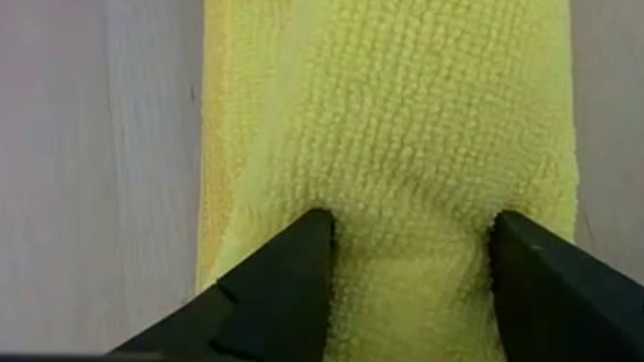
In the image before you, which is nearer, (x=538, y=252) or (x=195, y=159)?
(x=538, y=252)

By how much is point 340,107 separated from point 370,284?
30mm

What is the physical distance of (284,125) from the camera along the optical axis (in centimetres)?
10.5

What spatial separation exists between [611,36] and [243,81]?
0.236 ft

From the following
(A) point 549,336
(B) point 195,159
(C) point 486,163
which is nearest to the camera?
(A) point 549,336

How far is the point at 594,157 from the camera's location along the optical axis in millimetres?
107

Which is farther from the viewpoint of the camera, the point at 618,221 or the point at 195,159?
the point at 195,159

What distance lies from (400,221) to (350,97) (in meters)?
0.022

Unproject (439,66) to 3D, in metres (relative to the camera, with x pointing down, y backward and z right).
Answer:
(-0.019, -0.099, 0.020)

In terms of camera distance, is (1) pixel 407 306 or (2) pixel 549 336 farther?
(1) pixel 407 306

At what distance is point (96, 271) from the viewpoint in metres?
0.135

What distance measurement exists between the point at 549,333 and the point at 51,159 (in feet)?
0.376

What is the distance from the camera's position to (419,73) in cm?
10.0

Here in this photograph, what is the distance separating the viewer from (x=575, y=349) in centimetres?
7.2

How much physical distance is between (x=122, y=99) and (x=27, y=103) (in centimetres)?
2.6

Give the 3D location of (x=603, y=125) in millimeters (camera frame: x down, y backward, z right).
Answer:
(-10, -107, 52)

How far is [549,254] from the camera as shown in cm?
8.3

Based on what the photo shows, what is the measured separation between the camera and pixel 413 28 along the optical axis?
0.325 feet

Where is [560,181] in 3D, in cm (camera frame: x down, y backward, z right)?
(0.0, -10.6, 4.3)

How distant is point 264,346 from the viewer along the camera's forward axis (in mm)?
63

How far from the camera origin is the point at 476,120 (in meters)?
0.101

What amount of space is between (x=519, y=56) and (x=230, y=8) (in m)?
0.060

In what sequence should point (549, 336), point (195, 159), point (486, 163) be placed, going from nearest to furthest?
point (549, 336) → point (486, 163) → point (195, 159)
